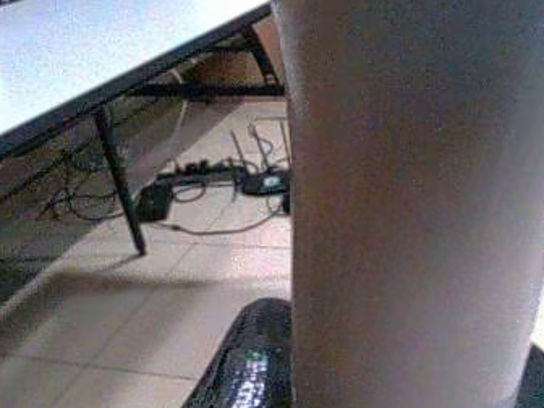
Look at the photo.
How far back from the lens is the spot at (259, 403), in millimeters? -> About 65 millimetres from the camera.
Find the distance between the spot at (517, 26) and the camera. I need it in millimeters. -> Approximately 47 millimetres.
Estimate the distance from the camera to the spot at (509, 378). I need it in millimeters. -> I'd say 53 millimetres.
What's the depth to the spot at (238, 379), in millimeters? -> Looks like 69 millimetres.
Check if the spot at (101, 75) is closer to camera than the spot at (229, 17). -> Yes
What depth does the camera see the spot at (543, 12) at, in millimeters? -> I'd estimate 46 millimetres.
